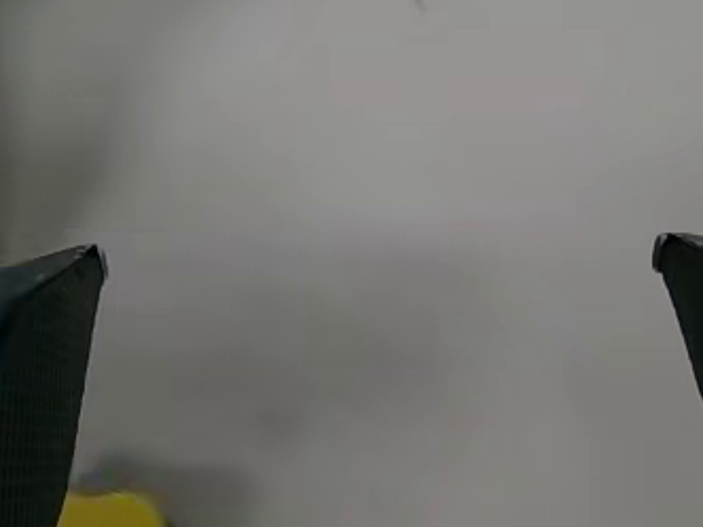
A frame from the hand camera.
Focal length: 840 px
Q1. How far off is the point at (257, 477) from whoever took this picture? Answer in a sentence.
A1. It's about 7.0 inches away.

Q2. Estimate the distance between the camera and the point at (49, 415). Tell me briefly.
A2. Somewhere near 3.3 inches.

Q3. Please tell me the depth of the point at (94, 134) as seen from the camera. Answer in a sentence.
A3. It's 7.5 inches away.

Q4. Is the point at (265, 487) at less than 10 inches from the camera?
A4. yes

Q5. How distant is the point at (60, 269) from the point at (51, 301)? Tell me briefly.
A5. Roughly 0.2 inches in a straight line.

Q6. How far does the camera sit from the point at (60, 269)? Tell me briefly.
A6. Around 3.4 inches.

